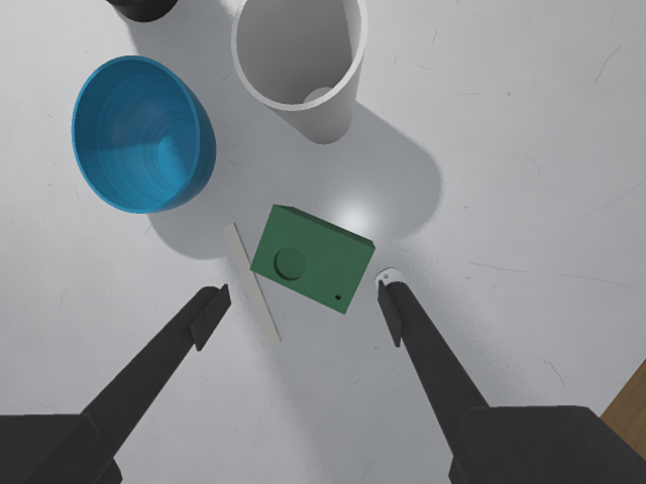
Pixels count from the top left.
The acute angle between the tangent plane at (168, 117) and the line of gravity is 47°.
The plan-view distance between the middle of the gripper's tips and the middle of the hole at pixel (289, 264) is 2.8 cm.
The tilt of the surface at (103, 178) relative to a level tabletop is 81°.
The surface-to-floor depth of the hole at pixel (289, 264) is 0.7 cm.
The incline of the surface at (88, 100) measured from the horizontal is 87°.
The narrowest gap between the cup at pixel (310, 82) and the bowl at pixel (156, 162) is 5.5 cm.
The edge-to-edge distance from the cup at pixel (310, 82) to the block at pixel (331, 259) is 5.4 cm.
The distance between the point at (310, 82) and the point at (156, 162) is 16.9 cm.
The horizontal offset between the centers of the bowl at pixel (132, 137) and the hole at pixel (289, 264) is 15.4 cm.
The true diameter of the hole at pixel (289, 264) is 2.5 cm.
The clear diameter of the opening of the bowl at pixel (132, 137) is 10.9 cm.
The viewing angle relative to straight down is 12°.
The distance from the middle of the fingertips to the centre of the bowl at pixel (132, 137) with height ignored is 17.5 cm.
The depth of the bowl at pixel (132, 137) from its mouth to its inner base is 5.0 cm.
